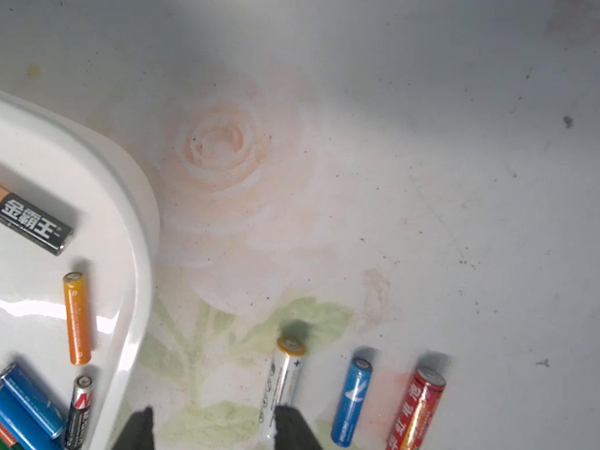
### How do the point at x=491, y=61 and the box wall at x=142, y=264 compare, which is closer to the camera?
box wall at x=142, y=264

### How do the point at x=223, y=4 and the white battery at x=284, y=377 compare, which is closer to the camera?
point at x=223, y=4

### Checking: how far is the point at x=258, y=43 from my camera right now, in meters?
0.164

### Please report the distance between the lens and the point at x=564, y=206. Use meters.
0.206

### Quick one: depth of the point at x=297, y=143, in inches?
7.0

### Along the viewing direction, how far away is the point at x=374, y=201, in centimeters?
19.2

